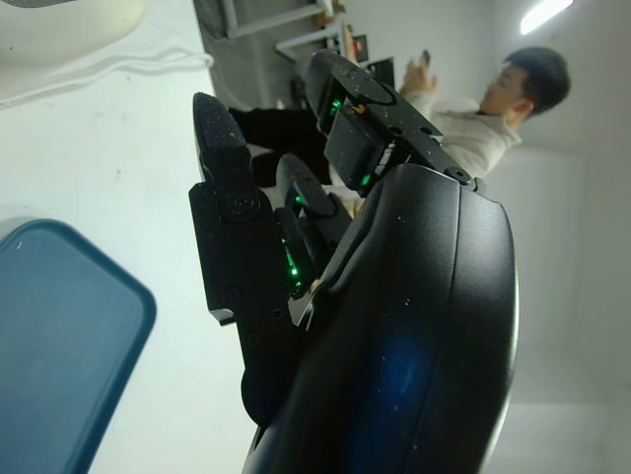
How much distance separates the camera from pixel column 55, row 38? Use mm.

95 millimetres

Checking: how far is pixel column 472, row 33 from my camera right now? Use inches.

99.6 inches

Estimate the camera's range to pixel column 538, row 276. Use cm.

283.9 centimetres

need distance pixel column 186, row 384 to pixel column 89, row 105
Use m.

0.353 metres

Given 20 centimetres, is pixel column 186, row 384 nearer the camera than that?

Nope

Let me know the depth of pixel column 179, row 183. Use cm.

41.4 centimetres

